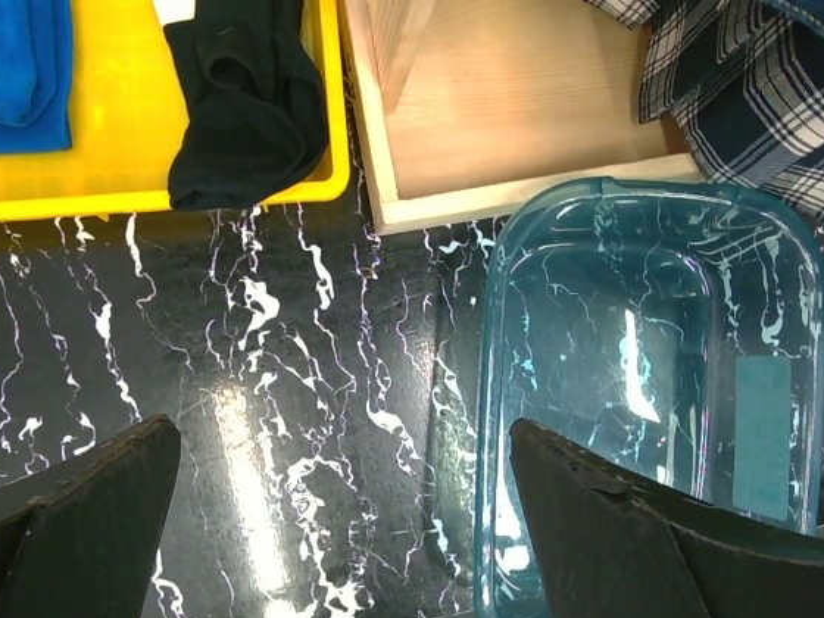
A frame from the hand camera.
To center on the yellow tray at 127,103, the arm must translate left.
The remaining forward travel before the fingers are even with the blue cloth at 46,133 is 0.322 metres.
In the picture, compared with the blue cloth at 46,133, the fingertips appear lower.
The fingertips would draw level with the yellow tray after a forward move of 0.358 metres.
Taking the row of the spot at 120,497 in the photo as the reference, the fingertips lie above it.
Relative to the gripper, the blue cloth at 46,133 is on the left.
